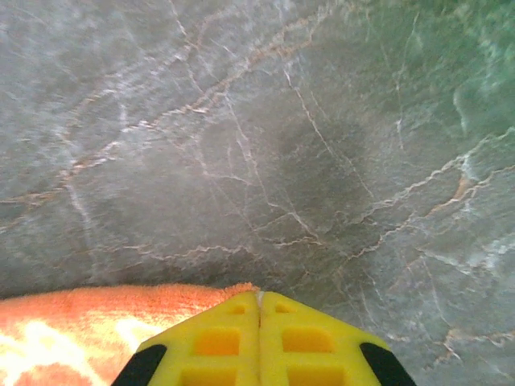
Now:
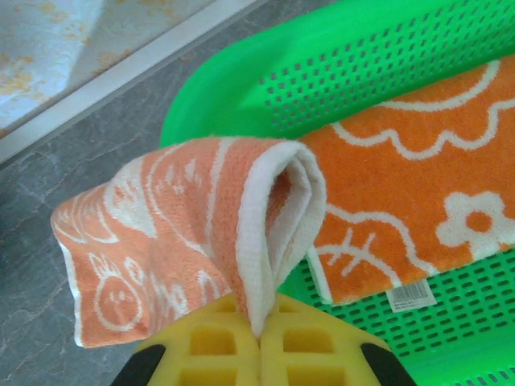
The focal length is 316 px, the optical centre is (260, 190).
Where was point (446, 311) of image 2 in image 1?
out of view
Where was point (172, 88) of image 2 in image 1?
out of view
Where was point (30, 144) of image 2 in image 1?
out of view
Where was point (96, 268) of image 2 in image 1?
out of view
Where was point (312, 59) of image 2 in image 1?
out of view
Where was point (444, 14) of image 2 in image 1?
out of view
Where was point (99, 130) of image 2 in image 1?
out of view
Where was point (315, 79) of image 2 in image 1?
out of view
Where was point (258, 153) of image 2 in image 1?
moved
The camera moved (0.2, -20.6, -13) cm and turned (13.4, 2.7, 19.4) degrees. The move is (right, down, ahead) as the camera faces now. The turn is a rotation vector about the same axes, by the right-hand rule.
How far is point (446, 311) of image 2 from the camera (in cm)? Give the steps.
Match in image 1: out of view, so can't triangulate
Depth by eye ≈ 22.6 cm
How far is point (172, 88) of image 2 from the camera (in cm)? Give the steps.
Match in image 1: out of view, so can't triangulate
Depth by eye ≈ 27.1 cm
